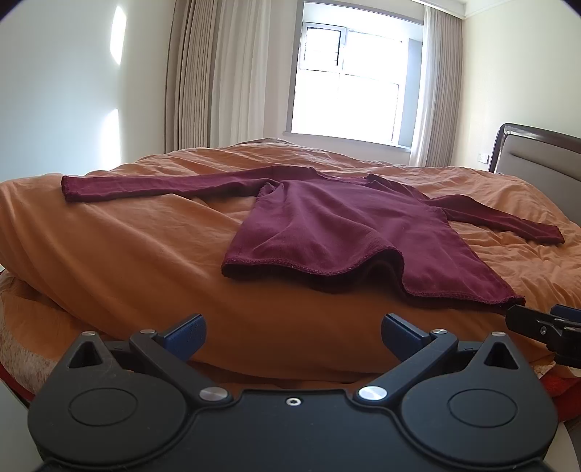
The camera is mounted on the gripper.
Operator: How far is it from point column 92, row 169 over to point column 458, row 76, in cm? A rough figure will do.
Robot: Straight line: 377 cm.
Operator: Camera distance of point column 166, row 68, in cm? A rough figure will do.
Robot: It's roughly 229 cm from the lens.
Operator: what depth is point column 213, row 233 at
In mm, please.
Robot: Somewhere near 309 mm.
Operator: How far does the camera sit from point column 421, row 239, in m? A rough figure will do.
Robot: It's about 0.39 m away.
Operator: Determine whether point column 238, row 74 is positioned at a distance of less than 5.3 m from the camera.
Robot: yes
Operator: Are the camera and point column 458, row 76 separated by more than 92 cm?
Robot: yes
